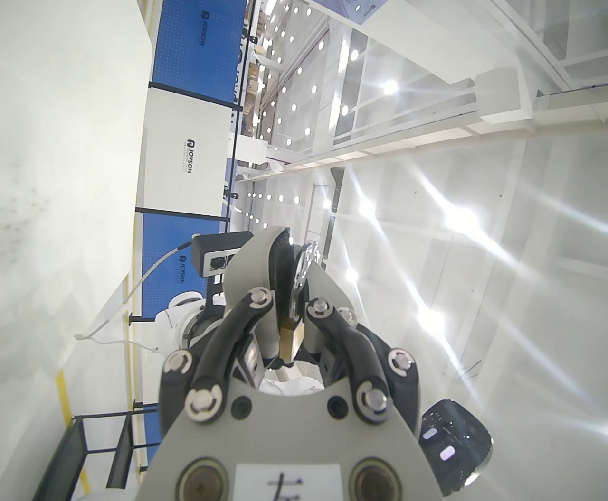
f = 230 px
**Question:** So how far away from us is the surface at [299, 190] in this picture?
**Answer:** 6.02 meters

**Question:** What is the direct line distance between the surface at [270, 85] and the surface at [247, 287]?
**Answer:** 7.17 meters

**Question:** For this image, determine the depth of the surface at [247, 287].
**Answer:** 0.10 meters

